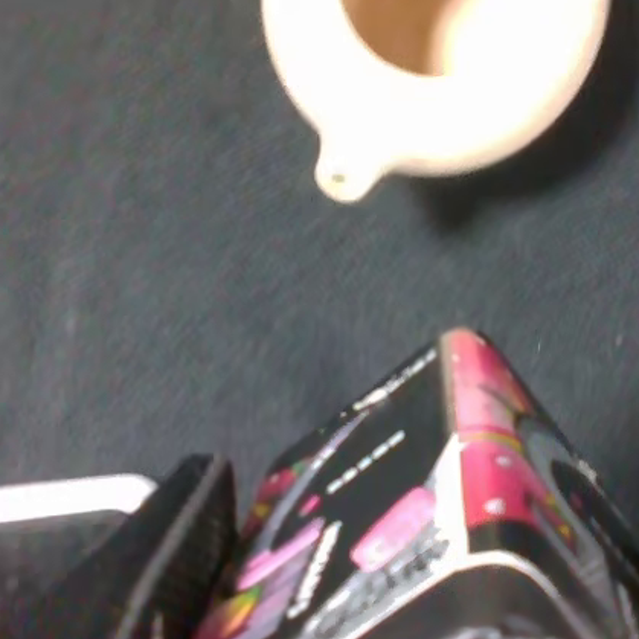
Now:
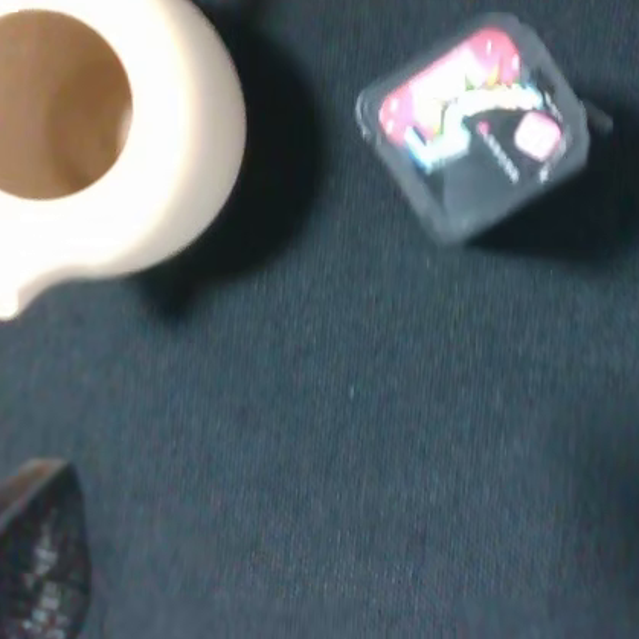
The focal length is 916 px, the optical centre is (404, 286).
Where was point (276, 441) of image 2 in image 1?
[535, 375]
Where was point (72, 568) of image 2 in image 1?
on the gripper
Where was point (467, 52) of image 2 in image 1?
out of view
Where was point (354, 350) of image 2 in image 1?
[634, 293]
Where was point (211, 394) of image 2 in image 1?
[475, 316]
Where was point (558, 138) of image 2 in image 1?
out of view
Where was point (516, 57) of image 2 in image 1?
out of view
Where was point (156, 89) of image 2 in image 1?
out of view
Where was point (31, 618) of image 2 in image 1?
on the gripper
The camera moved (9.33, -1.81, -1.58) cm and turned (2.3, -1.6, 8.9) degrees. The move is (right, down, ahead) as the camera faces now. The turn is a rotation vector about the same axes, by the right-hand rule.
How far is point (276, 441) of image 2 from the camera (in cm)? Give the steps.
In image 1: (535, 375)
Lens distortion: small
With the camera's turn undone = (535, 375) rotated by (-2.3, 1.6, -8.9) degrees = (577, 389)
Parallax in x = 577 - 276 = 301 px
Pixels from centre = 577 - 404 = 173 px
Depth = (focal length × move right - pixels from centre × move ahead) / parallax = (916 × 9.33 - 173 × (-1.58)) / 301 = (8546.28 - (-273.34)) / 301 = 8819.62 / 301 = 29.3 cm
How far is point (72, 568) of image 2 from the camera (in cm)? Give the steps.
In image 1: it moves with the camera, so can't triangulate
Depth ≈ 11.3 cm
